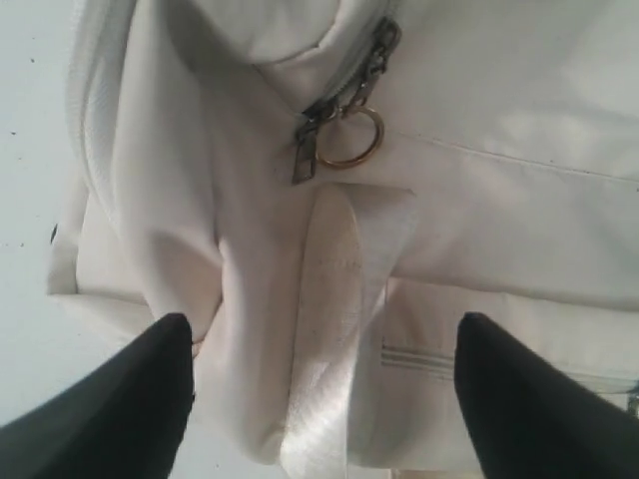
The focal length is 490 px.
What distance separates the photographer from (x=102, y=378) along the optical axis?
0.086 metres

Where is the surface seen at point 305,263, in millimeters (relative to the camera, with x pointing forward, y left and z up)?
(195, 5, -19)

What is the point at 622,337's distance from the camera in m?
0.235

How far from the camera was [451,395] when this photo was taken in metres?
0.214

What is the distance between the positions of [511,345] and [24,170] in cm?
25.5

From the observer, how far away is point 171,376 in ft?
0.336

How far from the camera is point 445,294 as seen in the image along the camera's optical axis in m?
0.217

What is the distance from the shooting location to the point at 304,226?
0.647 feet

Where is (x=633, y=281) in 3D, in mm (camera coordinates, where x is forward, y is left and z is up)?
(243, -155, -32)

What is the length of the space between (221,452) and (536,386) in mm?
207

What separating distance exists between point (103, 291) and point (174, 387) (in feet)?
0.549

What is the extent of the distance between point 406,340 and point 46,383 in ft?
0.559

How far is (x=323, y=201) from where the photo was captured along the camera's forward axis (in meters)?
0.199

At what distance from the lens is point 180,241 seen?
6.00 inches

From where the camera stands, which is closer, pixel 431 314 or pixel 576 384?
pixel 576 384

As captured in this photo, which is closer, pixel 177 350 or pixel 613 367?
pixel 177 350

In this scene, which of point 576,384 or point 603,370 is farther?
point 603,370

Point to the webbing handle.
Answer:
(344, 298)
